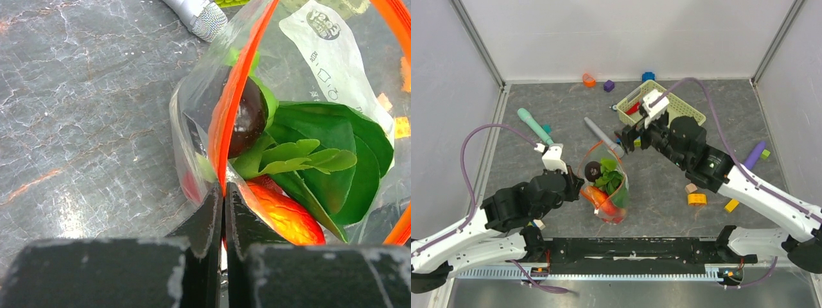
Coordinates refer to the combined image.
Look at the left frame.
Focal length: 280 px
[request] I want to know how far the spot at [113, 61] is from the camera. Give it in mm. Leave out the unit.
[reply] 347
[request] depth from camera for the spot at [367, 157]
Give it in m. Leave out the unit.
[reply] 0.183
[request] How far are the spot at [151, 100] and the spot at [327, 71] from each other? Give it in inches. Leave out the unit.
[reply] 8.8
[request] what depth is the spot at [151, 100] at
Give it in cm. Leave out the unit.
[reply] 35.3
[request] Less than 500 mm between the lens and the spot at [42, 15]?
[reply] Yes.
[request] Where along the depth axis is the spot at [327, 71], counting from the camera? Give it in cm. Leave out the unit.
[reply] 18.9
